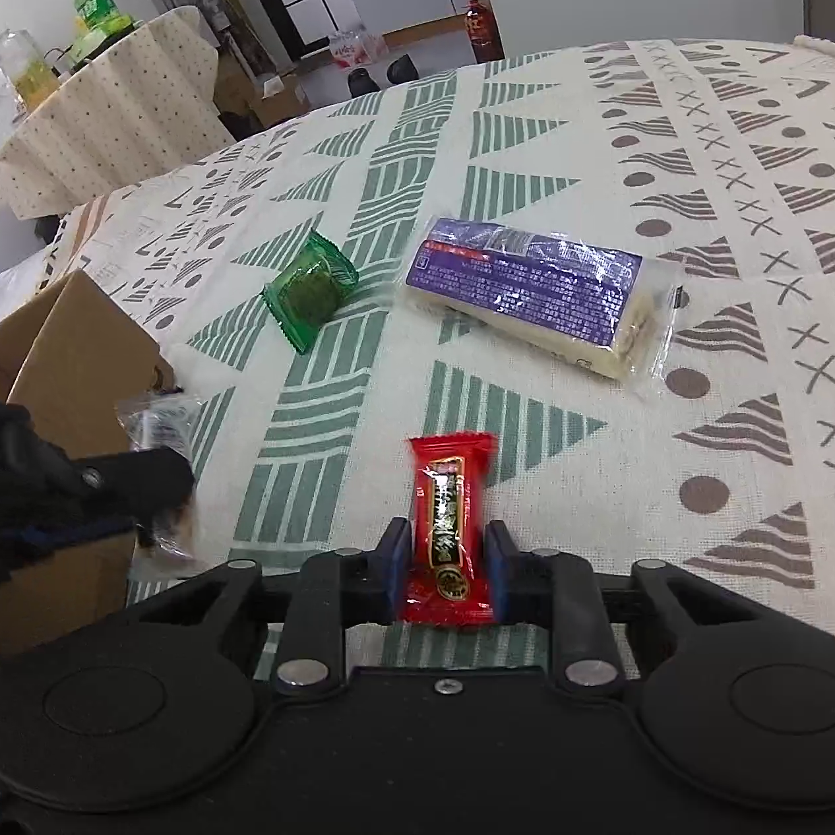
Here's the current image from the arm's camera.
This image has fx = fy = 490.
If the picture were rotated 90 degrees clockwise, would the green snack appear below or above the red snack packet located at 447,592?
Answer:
above
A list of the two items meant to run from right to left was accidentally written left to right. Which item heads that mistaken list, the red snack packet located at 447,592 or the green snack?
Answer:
the green snack
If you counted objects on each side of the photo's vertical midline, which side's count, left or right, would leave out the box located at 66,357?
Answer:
right
